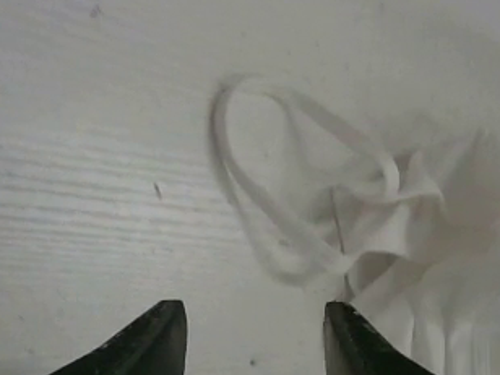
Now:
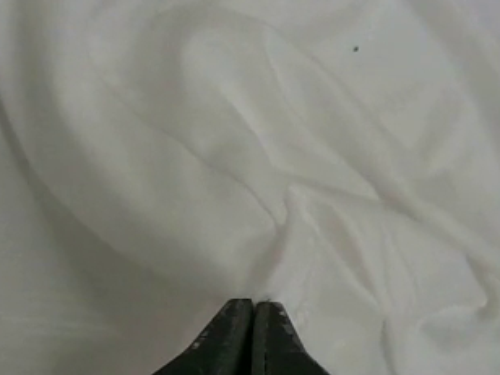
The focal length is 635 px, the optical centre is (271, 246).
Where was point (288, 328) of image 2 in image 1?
on the gripper
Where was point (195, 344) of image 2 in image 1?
on the gripper
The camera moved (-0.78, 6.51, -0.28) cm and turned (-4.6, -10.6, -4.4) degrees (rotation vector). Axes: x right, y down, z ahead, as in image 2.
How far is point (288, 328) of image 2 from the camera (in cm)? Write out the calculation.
Match in image 1: it moves with the camera, so can't triangulate
Depth by eye ≈ 12.4 cm
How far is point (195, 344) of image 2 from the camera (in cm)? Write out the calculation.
Match in image 1: it moves with the camera, so can't triangulate
Depth by eye ≈ 11.4 cm
